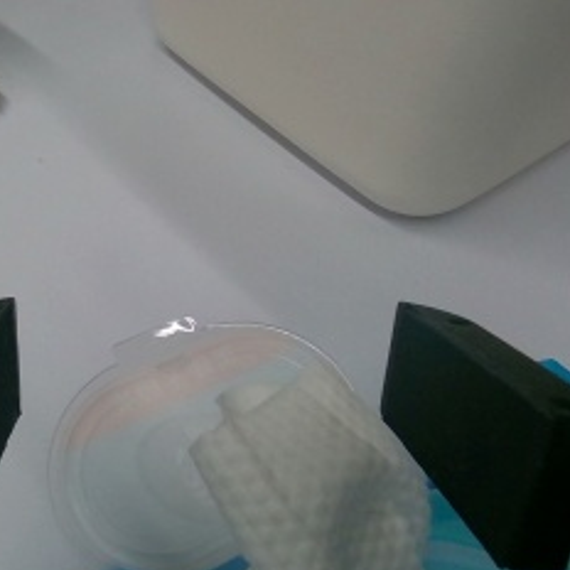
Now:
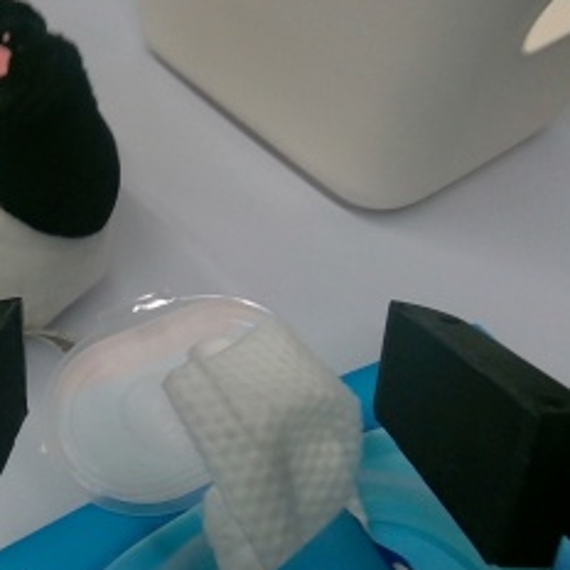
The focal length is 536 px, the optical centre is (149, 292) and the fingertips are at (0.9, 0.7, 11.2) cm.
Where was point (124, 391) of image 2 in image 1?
[142, 440]
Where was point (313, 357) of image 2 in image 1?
[366, 410]
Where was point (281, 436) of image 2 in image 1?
[336, 519]
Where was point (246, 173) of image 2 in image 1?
[268, 177]
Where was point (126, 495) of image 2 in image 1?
[146, 568]
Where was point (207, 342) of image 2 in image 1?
[241, 389]
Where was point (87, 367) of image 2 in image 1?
[99, 410]
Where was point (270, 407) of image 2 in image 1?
[322, 484]
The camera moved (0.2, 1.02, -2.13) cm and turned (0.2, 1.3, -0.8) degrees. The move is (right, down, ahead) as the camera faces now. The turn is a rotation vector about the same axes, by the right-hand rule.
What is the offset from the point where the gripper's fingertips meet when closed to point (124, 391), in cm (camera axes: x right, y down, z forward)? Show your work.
Same point in image 1: (142, 440)
Lens distortion: small
Without the rotation = (142, 440) rotated by (-0.2, -1.3, 0.8) degrees = (128, 442)
Disparity in y = 442 − 391 = 51 px
Pixels from centre = 442 − 292 = 150 px
Depth = (focal length × move down − pixels from centre × move ahead) / disparity = (536 × 1.02 − 150 × (-2.13)) / 51 = (546.72 − (-319.5)) / 51 = 866.22 / 51 = 17.0 cm
Right of the camera = (x − centre x) × depth / focal length = (124 − 149) × 17.0 / 536 = -0.8 cm
Down from the camera = (y − centre y) × depth / focal length = (391 − 292) × 17.0 / 536 = 3.1 cm
From the fingertips = (right, down, depth) − fingertips = (-0.8, 3.1, 17.0) − (0.9, 0.7, 11.2) = (-1.7, 2.4, 5.8) cm
If I closed now, would that point be between the fingertips? no
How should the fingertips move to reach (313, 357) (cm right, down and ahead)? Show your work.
Same point in image 1: (366, 410)
Lens distortion: small
Without the rotation = (366, 410) rotated by (-0.2, -1.3, 0.8) degrees = (350, 414)
Disparity in y = 414 − 357 = 57 px
Pixels from centre = 414 − 292 = 122 px
Depth = (focal length × move down − pixels from centre × move ahead) / disparity = (536 × 1.02 − 122 × (-2.13)) / 57 = (546.72 − (-259.86)) / 57 = 806.58 / 57 = 14.2 cm
Right of the camera = (x − centre x) × depth / focal length = (313 − 149) × 14.2 / 536 = 4.3 cm
Down from the camera = (y − centre y) × depth / focal length = (357 − 292) × 14.2 / 536 = 1.7 cm
From the fingertips = (right, down, depth) − fingertips = (4.3, 1.7, 14.2) − (0.9, 0.7, 11.2) = (3.4, 1.0, 3.0) cm
If I closed now, would that point be between the fingertips? no
